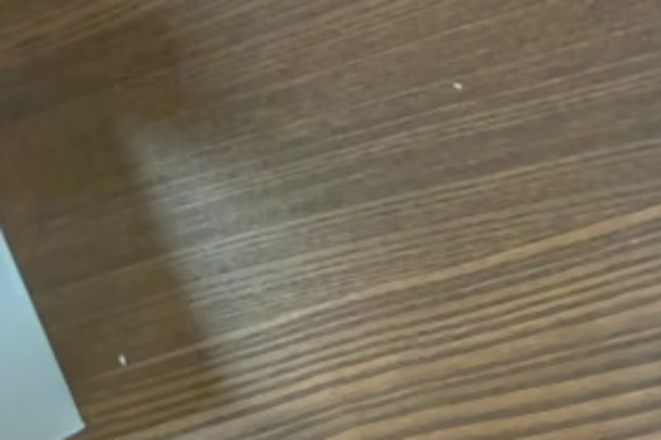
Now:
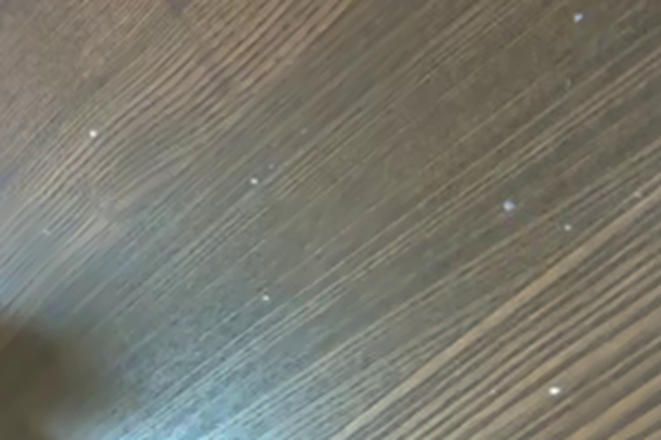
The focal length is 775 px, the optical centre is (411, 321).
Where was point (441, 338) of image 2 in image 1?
[633, 200]
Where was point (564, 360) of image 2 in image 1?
out of view
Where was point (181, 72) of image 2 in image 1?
out of view
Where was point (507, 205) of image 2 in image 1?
out of view
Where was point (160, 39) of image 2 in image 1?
out of view
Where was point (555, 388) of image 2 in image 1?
out of view
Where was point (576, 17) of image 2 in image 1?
out of view
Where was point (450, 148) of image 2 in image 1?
out of view
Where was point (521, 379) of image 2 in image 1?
out of view
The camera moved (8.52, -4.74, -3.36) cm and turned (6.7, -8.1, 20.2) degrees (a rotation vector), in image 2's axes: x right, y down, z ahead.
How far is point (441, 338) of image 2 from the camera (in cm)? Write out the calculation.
In image 1: (633, 200)
Lens distortion: small
Corrected for the turn = (633, 200) rotated by (-6.7, 8.1, -20.2) degrees = (708, 196)
Parallax in x = 708 - 441 = 267 px
Pixels from centre = 708 - 411 = 297 px
Depth = (focal length * move right - pixels from centre * move ahead) / parallax = (775 * 8.52 - 297 * (-3.36)) / 267 = (6603 - (-997.92)) / 267 = 7600.92 / 267 = 28.5 cm
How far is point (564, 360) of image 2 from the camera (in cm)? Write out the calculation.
In image 1: out of view, so can't triangulate
Depth by eye ≈ 27.4 cm
